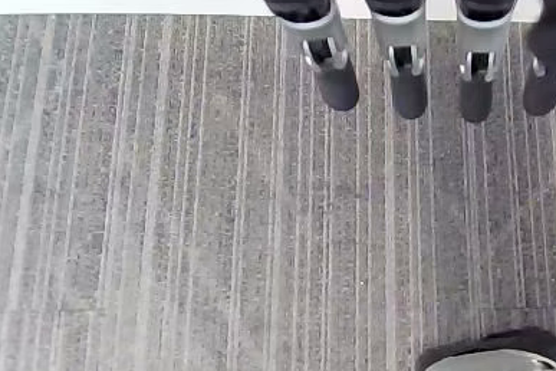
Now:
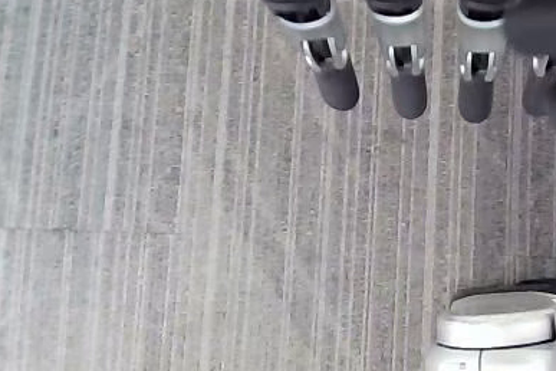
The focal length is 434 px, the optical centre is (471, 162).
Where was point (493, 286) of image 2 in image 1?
[460, 343]
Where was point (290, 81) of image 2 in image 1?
[233, 137]
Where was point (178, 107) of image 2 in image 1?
[102, 167]
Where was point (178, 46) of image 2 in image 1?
[104, 103]
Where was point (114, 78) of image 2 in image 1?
[26, 138]
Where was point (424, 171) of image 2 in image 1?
[381, 225]
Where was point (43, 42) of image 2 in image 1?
out of view
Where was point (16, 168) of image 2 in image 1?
out of view
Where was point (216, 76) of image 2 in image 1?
[148, 133]
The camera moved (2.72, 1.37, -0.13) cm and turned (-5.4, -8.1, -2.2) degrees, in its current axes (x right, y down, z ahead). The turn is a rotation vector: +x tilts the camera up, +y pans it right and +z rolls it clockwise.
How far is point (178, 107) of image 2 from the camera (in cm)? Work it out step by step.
Same point in image 1: (102, 167)
Lens distortion: small
Corrected for the turn = (102, 167) rotated by (5.4, 8.1, 2.2) degrees = (196, 116)
Parallax in x = 196 - 178 = 18 px
Pixels from centre = 196 - 471 = -275 px
Depth = (focal length × move right - pixels from centre × move ahead) / parallax = (434 × 2.72 - (-275) × (-0.13)) / 18 = (1180.48 - 35.75) / 18 = 1144.73 / 18 = 63.6 cm
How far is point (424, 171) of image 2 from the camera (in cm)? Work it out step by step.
Same point in image 1: (381, 225)
Lens distortion: small
Corrected for the turn = (381, 225) rotated by (5.4, 8.1, 2.2) degrees = (443, 181)
Parallax in x = 443 - 424 = 19 px
Pixels from centre = 443 - 471 = -28 px
Depth = (focal length × move right - pixels from centre × move ahead) / parallax = (434 × 2.72 - (-28) × (-0.13)) / 19 = (1180.48 - 3.64) / 19 = 1176.84 / 19 = 61.9 cm
